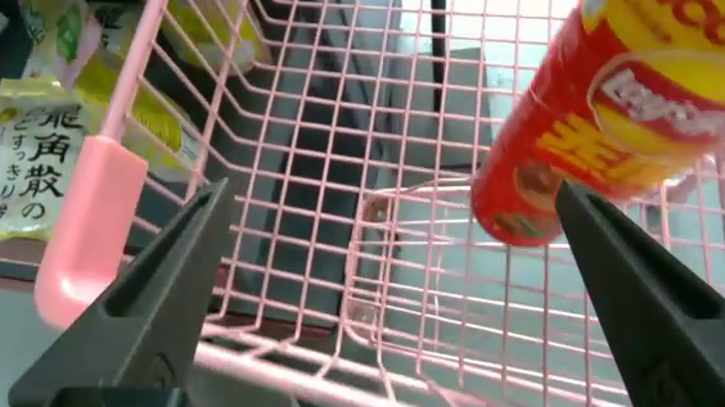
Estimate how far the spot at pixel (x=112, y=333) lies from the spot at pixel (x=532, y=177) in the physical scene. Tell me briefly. 173 millimetres
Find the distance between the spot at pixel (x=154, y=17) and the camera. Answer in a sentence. The spot at pixel (x=154, y=17) sits about 206 millimetres away.
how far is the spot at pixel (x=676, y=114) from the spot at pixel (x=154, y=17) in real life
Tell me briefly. Roughly 220 millimetres in a straight line.
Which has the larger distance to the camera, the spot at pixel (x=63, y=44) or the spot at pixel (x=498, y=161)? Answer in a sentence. My answer is the spot at pixel (x=63, y=44).
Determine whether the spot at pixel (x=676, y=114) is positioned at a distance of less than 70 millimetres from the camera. nope
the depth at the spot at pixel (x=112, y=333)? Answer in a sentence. That's 71 millimetres.
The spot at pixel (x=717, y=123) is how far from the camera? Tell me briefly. Somewhere near 116 millimetres.
